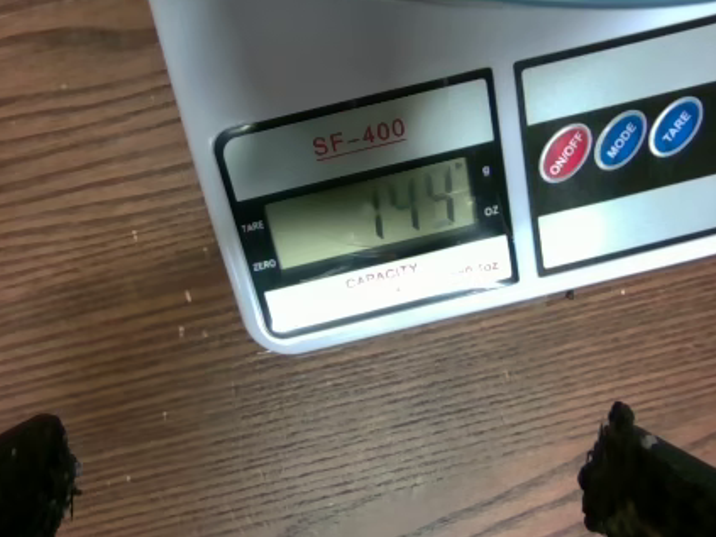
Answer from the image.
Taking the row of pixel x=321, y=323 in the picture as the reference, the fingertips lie below it.
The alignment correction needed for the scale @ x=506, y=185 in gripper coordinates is 4 centimetres right and 3 centimetres up.
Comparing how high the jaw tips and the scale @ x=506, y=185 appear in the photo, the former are lower.
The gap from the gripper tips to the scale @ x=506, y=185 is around 8 centimetres.
